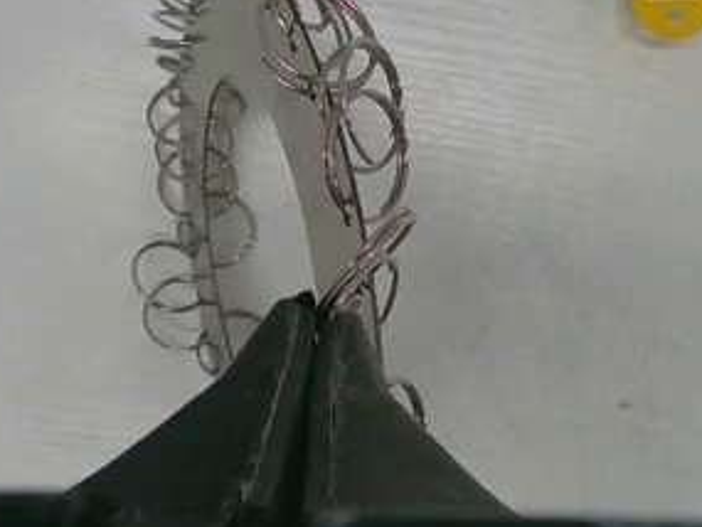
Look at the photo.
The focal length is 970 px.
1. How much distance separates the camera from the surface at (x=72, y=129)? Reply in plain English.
The camera is separated from the surface at (x=72, y=129) by 28.2 cm.
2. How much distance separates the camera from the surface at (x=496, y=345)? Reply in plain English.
The camera is separated from the surface at (x=496, y=345) by 28.6 cm.
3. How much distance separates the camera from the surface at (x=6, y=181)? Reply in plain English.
The camera is separated from the surface at (x=6, y=181) by 28.4 cm.
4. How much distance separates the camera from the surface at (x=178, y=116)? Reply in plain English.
The camera is separated from the surface at (x=178, y=116) by 28.0 cm.
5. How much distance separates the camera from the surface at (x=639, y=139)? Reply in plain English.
The camera is separated from the surface at (x=639, y=139) by 27.8 cm.
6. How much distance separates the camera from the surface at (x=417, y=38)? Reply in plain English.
The camera is separated from the surface at (x=417, y=38) by 27.7 cm.
